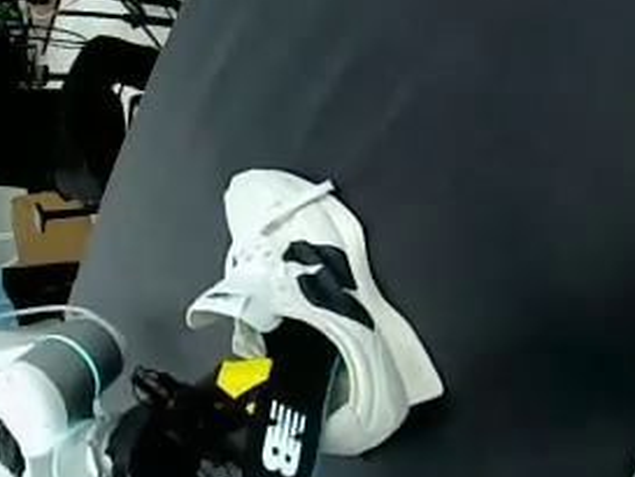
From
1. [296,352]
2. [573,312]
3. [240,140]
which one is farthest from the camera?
[240,140]

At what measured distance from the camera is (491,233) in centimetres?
35.1

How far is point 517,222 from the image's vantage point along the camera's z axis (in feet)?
1.102

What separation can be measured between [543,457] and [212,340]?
1.455 feet

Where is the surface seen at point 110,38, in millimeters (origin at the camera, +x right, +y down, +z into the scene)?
(-641, -727, 1500)

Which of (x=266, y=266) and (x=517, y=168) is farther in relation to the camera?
(x=266, y=266)

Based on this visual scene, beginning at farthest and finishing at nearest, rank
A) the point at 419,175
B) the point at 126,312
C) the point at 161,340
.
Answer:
the point at 126,312, the point at 161,340, the point at 419,175

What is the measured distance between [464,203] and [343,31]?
0.192 metres

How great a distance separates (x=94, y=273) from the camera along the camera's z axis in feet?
3.105

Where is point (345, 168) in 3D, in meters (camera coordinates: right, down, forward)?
(0.027, -0.064, 0.450)

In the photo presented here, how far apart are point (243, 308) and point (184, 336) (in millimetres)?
351

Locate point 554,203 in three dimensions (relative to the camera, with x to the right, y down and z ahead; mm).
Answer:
(166, -33, 314)

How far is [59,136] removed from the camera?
1.530 meters

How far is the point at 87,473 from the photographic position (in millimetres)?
394

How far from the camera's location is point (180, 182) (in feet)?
2.160

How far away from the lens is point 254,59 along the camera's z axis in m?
0.522

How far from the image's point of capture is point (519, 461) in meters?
0.327

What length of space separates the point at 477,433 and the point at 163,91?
586mm

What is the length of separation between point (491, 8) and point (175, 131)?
462 mm

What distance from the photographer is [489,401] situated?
35.0cm

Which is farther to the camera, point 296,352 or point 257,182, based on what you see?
point 257,182

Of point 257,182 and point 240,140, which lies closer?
point 257,182

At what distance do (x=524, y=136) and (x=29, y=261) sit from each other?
9.717ft
